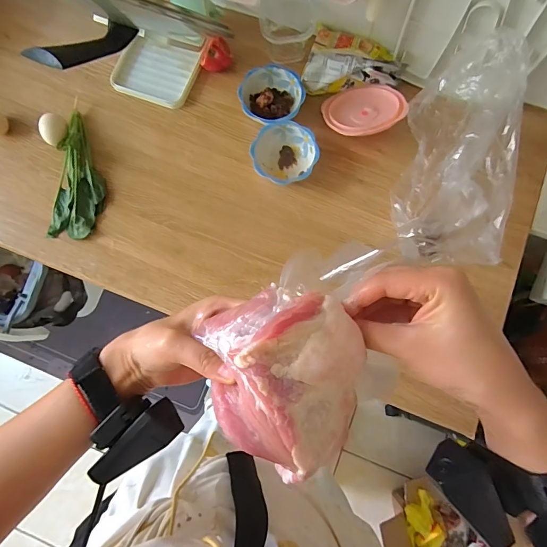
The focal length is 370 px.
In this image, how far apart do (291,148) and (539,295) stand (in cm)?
48.0

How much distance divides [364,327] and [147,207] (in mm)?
498

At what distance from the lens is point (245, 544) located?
31.2 cm

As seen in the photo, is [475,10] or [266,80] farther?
[266,80]

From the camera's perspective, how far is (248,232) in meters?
0.60

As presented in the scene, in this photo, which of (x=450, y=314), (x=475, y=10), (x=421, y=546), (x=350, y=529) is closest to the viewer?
(x=450, y=314)

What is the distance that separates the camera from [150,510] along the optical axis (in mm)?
359

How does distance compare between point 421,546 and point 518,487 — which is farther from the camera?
point 421,546

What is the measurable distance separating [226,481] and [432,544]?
0.95 m

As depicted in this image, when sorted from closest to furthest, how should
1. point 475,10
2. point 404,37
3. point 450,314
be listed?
point 450,314 < point 475,10 < point 404,37

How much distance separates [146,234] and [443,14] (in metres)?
0.57

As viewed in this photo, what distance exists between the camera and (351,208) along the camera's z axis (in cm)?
60.4

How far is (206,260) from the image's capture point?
581mm

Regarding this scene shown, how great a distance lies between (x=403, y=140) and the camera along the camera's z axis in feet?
2.12

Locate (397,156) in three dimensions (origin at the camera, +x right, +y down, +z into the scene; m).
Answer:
(0.213, -0.201, 0.641)

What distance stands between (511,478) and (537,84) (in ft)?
2.19

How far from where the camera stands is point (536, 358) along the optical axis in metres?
0.69

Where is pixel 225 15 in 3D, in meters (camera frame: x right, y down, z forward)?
(-0.082, -0.441, 0.637)

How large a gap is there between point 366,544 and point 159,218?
53.5 centimetres

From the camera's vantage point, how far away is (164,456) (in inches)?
19.79

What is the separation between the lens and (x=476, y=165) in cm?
52.4

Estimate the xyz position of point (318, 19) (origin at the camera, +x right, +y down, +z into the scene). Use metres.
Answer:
(0.077, -0.433, 0.639)

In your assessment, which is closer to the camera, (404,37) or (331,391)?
(331,391)
